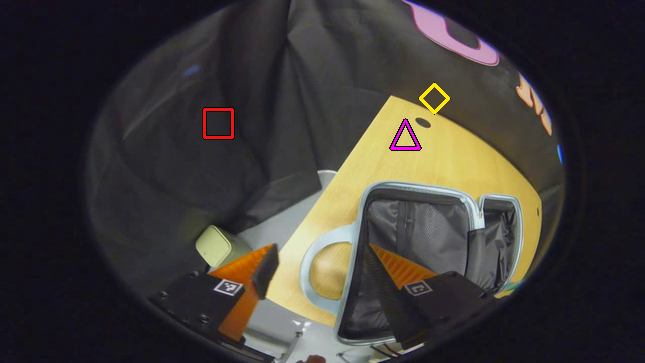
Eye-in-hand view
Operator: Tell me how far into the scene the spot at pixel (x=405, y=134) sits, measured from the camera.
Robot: about 36.0 cm
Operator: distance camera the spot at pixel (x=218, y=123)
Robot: about 39.3 cm
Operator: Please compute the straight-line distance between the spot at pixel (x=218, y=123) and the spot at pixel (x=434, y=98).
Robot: about 73.5 cm
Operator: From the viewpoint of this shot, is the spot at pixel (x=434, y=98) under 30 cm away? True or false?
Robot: false
